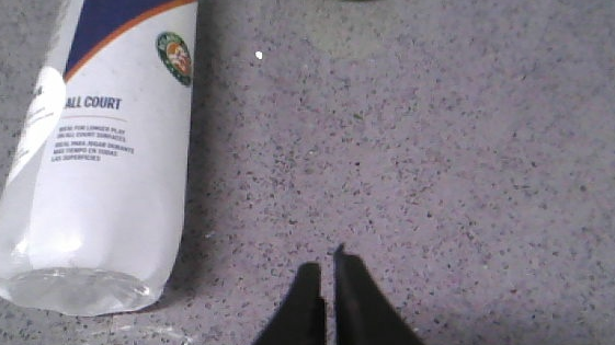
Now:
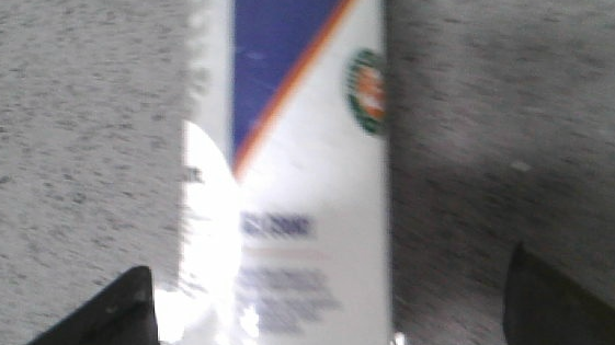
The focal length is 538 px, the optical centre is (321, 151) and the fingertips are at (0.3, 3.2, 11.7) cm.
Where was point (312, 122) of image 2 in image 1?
[129, 52]
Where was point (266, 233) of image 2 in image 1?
[81, 105]
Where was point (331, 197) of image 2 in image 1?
[136, 93]
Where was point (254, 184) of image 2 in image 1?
[78, 80]
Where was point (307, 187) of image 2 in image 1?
[118, 83]
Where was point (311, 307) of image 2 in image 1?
[108, 146]
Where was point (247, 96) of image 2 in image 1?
[82, 39]
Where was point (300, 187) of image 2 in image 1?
[113, 83]
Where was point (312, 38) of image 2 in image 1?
[137, 17]
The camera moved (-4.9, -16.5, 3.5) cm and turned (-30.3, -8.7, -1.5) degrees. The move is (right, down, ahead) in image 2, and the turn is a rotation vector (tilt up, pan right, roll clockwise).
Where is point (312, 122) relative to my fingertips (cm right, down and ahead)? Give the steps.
Same point in image 1: (129, 52)
Lens distortion: small
Without the rotation = (129, 52) rotated by (30.3, 8.7, 1.5) degrees = (185, -303)
Shift in y = -303 - 122 = -425 px
Pixels from centre = -303 - 151 = -454 px
Depth = (focal length * move down - pixels from centre * move ahead) / shift = (538 * (-16.5) - (-454) * 3.5) / (-425) = (-8877 - (-1589)) / (-425) = -7288 / (-425) = 17.1 cm
Right of the camera = (x - centre x) * depth / focal length = (312 - 321) * 17.1 / 538 = -0.3 cm
Down from the camera = (y - centre y) * depth / focal length = (122 - 151) * 17.1 / 538 = -0.9 cm
Offset = (right, down, depth) - fingertips = (-0.3, -0.9, 17.1) - (0.3, 3.2, 11.7) = (-0.6, -4.1, 5.4) cm
If I closed now, would that point be between the fingertips? no
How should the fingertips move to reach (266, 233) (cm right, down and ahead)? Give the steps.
Same point in image 1: (81, 105)
Lens distortion: small
Without the rotation = (81, 105) rotated by (30.3, 8.7, 1.5) degrees = (141, -222)
Shift in y = -222 - 233 = -455 px
Pixels from centre = -222 - 151 = -373 px
Depth = (focal length * move down - pixels from centre * move ahead) / shift = (538 * (-16.5) - (-373) * 3.5) / (-455) = (-8877 - (-1305.5)) / (-455) = -7571.5 / (-455) = 16.6 cm
Right of the camera = (x - centre x) * depth / focal length = (266 - 321) * 16.6 / 538 = -1.7 cm
Down from the camera = (y - centre y) * depth / focal length = (233 - 151) * 16.6 / 538 = 2.5 cm
Offset = (right, down, depth) - fingertips = (-1.7, 2.5, 16.6) - (0.3, 3.2, 11.7) = (-2.0, -0.7, 4.9) cm
If I closed now, would that point be between the fingertips? no
